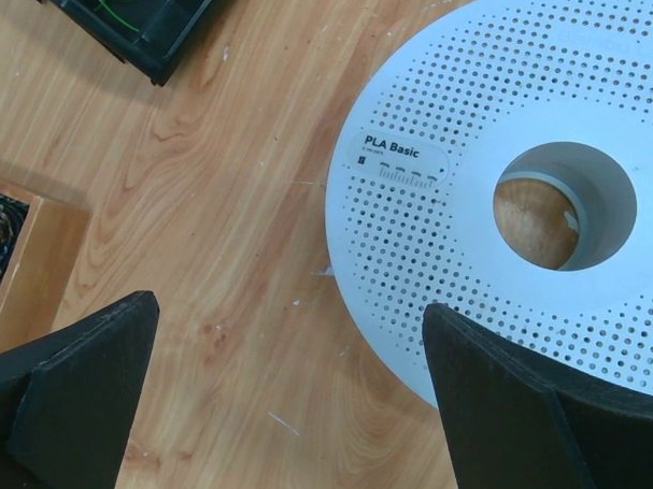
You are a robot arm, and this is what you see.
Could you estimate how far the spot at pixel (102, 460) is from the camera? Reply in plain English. About 4.2 inches.
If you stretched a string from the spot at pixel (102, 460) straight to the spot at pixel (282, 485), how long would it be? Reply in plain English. Just about 7.3 inches.
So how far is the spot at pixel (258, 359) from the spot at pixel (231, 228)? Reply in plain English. 3.2 inches or so.
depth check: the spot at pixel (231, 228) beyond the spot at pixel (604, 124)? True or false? true
